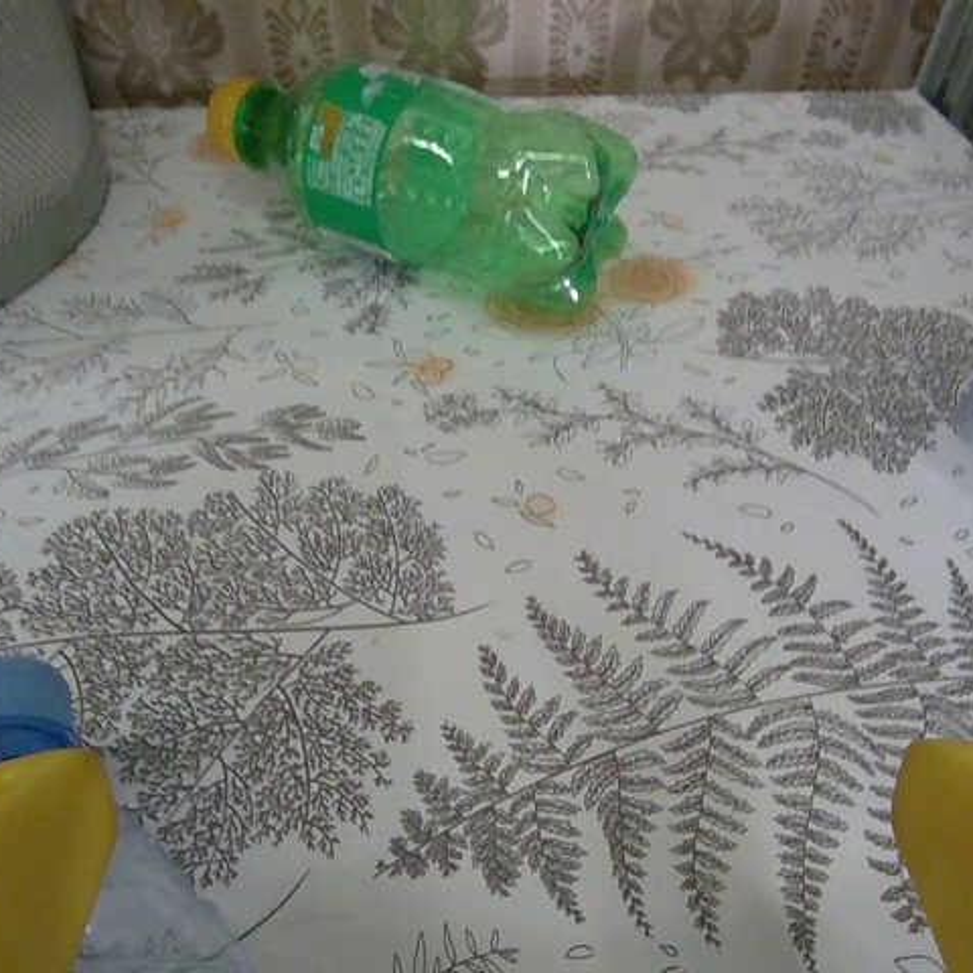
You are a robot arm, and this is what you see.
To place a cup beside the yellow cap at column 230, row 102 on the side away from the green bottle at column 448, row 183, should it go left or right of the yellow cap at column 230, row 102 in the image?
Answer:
Left
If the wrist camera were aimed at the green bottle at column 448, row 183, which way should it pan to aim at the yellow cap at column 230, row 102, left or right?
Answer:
Left
